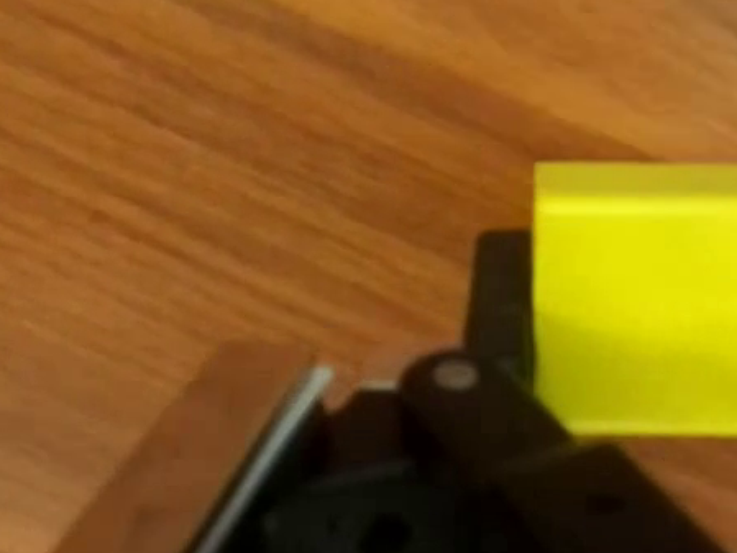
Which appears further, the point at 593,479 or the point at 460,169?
the point at 460,169

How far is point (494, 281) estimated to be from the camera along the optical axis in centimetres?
14.5

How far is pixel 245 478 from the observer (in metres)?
0.11

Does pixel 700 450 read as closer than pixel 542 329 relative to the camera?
No

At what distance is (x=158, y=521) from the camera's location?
104 millimetres

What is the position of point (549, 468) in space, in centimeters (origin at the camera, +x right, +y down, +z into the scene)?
(1.5, 1.6, 9.9)

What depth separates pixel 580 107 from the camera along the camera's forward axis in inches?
7.79

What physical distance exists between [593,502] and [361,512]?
0.097 ft

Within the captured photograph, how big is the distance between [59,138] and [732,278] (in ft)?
0.39

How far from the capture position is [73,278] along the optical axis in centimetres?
21.5

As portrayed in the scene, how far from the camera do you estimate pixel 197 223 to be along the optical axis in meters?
0.21

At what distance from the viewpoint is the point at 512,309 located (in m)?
0.14

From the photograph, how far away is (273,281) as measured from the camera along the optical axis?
0.693 feet

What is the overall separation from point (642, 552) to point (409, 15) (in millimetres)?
127

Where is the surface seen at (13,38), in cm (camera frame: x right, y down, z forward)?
(-5.7, -3.9, 20.6)

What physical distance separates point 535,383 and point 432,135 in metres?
0.07

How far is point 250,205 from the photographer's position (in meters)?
0.21

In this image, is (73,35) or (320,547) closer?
(320,547)

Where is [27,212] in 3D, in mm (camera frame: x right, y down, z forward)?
(-56, -11, 213)

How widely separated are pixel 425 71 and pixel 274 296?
0.05m

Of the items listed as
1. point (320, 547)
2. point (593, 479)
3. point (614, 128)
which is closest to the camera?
point (593, 479)

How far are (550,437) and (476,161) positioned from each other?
0.338ft

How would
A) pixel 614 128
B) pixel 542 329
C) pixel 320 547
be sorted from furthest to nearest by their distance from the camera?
pixel 614 128
pixel 542 329
pixel 320 547
